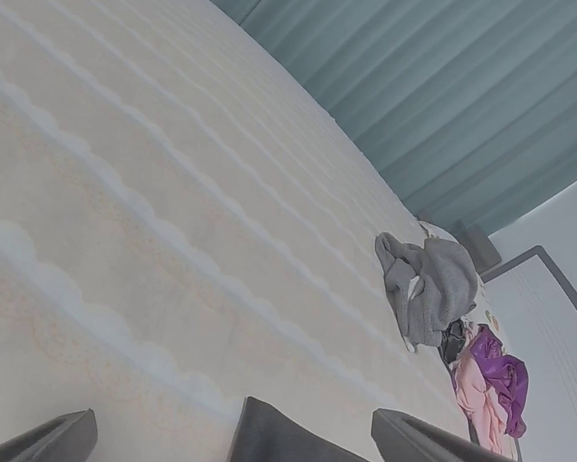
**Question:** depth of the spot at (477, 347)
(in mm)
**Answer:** 514 mm

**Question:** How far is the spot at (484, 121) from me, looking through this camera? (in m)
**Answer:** 1.359 m

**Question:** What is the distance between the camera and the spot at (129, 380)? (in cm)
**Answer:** 10.8 cm

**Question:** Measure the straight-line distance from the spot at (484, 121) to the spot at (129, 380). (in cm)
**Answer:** 173.7 cm

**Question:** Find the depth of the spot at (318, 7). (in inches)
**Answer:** 48.5 in

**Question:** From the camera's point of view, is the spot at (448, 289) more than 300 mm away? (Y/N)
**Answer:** Y

